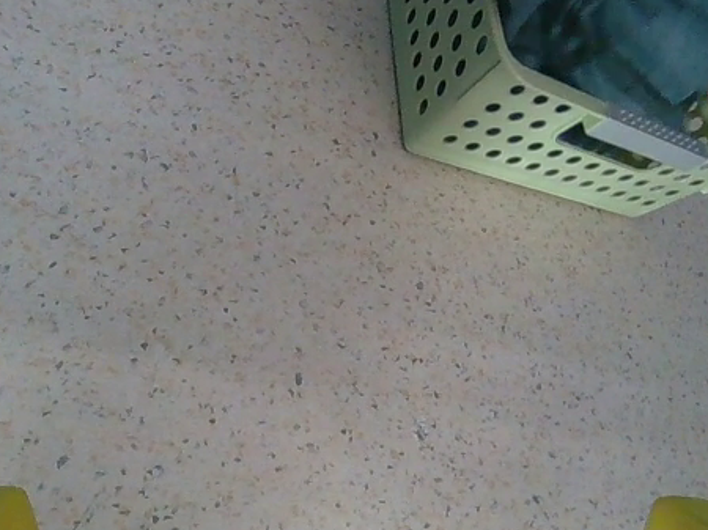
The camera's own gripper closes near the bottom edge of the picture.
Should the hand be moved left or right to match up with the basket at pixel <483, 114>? right
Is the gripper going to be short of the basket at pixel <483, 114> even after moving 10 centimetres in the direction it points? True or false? True.
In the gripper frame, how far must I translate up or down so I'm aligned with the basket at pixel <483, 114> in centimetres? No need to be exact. 2 up
